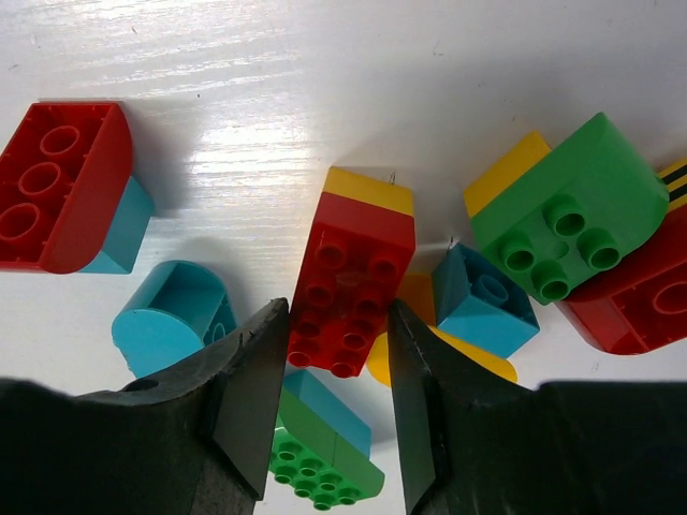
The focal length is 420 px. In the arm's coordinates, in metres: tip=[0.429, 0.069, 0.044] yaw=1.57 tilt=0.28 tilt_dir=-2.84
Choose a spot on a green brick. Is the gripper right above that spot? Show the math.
Green brick: at (590, 203)
Going straight down, the gripper lands at: (336, 307)
Offset right in the picture ≈ 0.071 m
Offset up in the picture ≈ 0.047 m
Picture right, in the arm's axes = (cos(yaw), sin(yaw)) = (cos(1.57), sin(1.57)) = (0.001, 1.000)
Picture up, in the arm's axes = (-sin(yaw), cos(yaw)) = (-1.000, 0.001)
Move = offset right · picture right + offset up · picture up = 0.071 · (0.001, 1.000) + 0.047 · (-1.000, 0.001) = (-0.047, 0.071) m
New position = tip + move = (0.429, 0.069) + (-0.047, 0.071) = (0.382, 0.140) m
Distance to move = √((-0.047)² + 0.071²) = 0.085 m
Lined up (within 0.02 m)? 0.085 ≥ 0.02, so no
